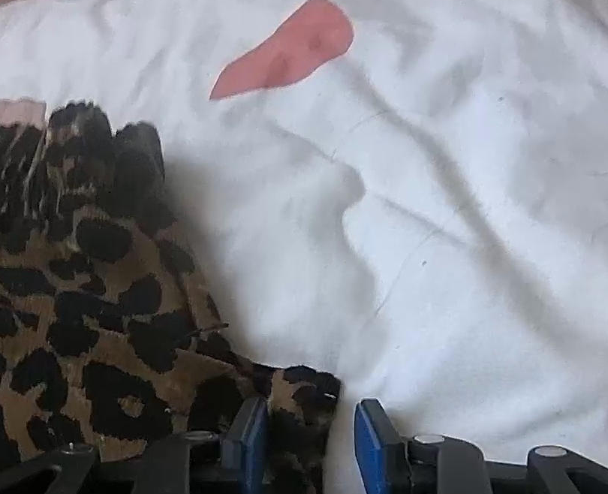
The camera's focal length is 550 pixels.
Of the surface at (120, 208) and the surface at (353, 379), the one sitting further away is the surface at (120, 208).
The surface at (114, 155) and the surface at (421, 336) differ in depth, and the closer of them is the surface at (421, 336).
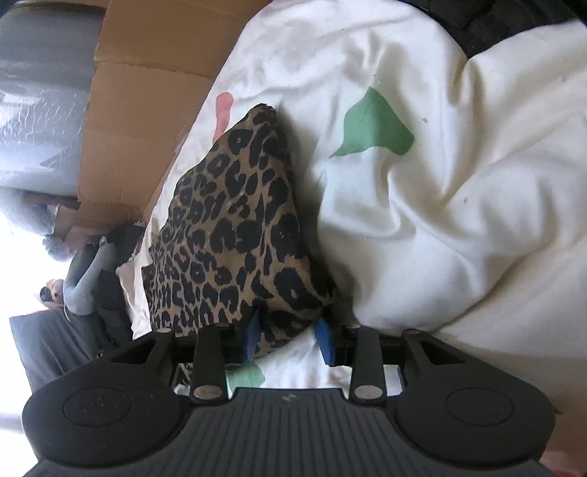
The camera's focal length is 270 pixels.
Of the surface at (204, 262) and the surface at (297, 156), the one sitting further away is the surface at (204, 262).
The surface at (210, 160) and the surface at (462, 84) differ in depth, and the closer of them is the surface at (462, 84).
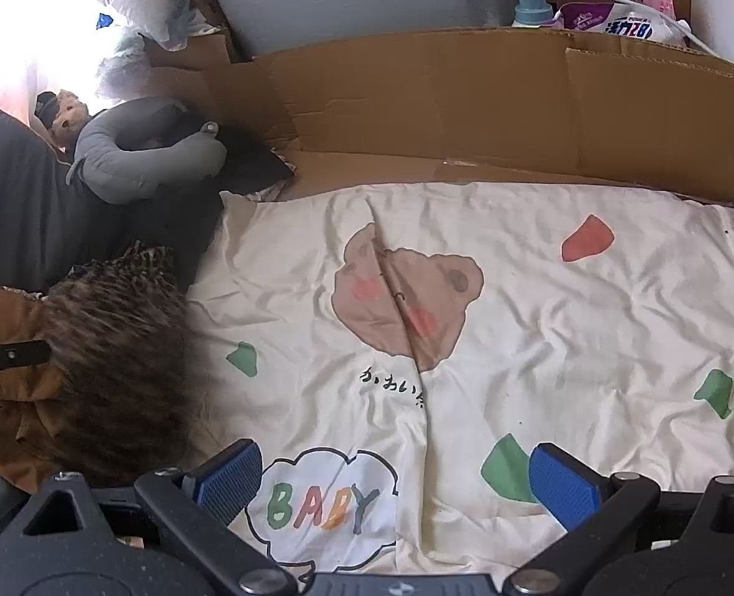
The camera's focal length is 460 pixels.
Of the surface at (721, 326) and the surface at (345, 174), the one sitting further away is the surface at (345, 174).
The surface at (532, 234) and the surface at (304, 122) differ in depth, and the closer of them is the surface at (532, 234).
